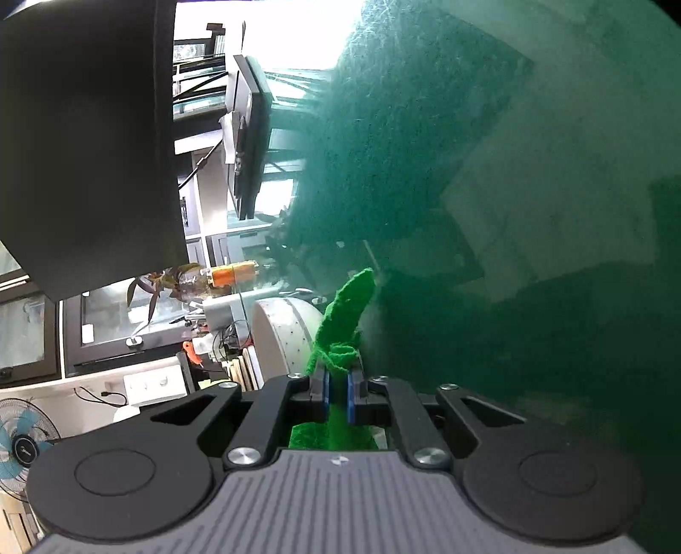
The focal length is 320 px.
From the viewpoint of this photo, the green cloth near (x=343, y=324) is 146 mm away.
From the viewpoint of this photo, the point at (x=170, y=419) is 71 mm away.
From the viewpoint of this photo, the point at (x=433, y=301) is 145 mm away.
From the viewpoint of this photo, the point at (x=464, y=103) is 101 mm away.
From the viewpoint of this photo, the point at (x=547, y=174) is 81 mm away.
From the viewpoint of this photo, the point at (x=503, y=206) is 100 mm away.
